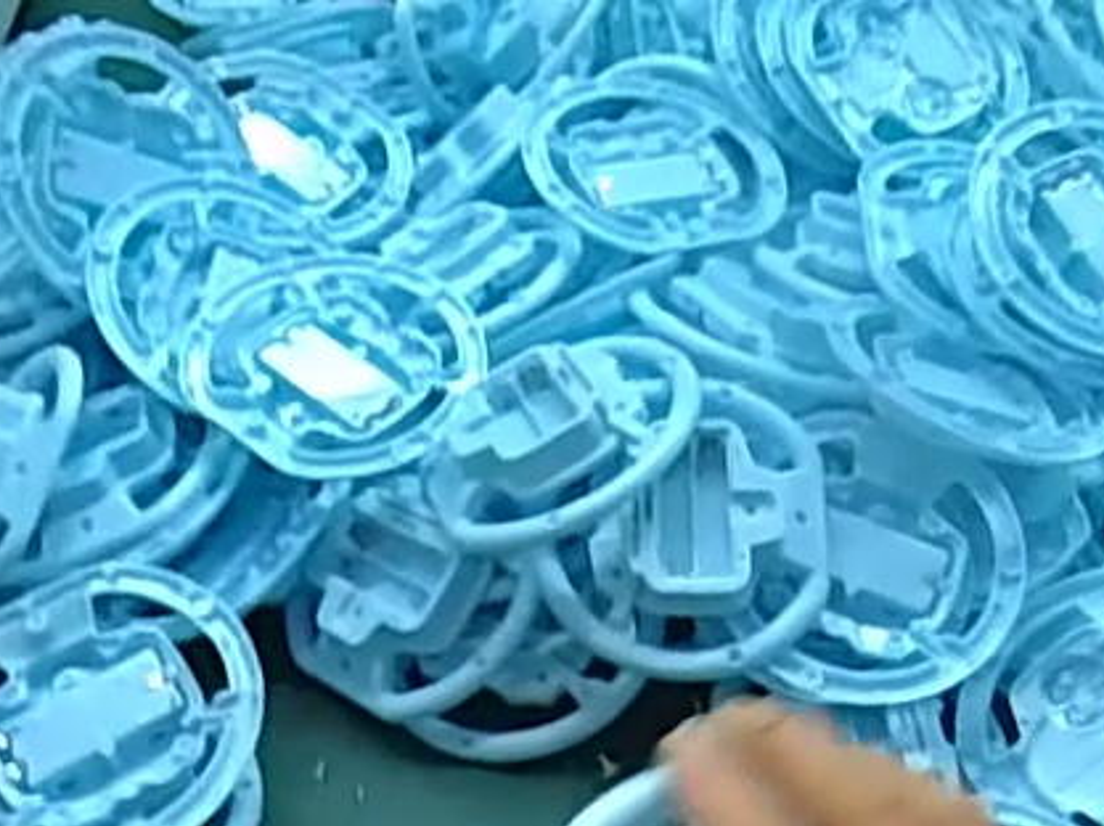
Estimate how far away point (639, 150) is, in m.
0.613
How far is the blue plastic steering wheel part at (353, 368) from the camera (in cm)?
56.4
